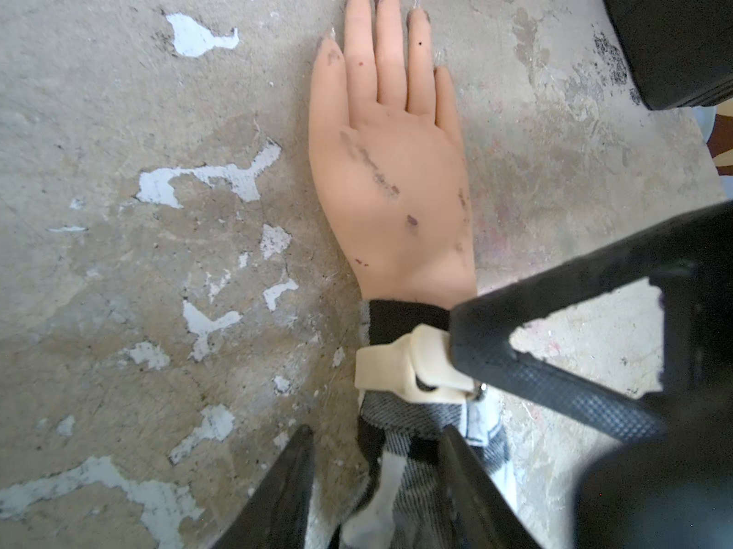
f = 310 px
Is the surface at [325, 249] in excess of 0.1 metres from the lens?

Yes.

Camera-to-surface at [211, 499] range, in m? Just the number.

0.120

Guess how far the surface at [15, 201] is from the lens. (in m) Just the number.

0.114

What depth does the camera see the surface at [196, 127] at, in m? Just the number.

0.141

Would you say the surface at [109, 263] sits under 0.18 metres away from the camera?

Yes.

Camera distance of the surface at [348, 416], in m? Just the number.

0.144

